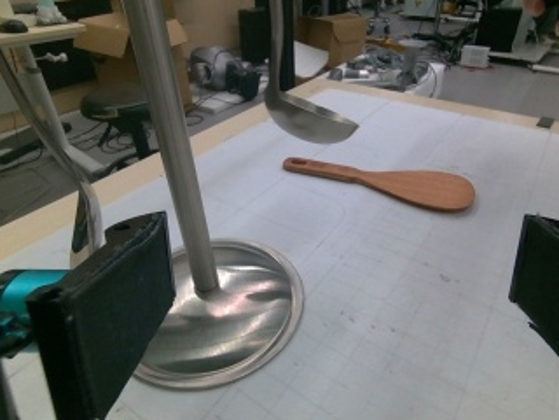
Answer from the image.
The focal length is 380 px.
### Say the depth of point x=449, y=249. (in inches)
13.3 inches

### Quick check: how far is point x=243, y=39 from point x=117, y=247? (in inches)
131.8 inches

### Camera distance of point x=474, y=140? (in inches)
20.3 inches

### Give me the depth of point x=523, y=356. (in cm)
24.7 centimetres

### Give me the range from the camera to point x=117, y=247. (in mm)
71 millimetres

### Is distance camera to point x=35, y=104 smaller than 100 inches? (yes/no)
yes

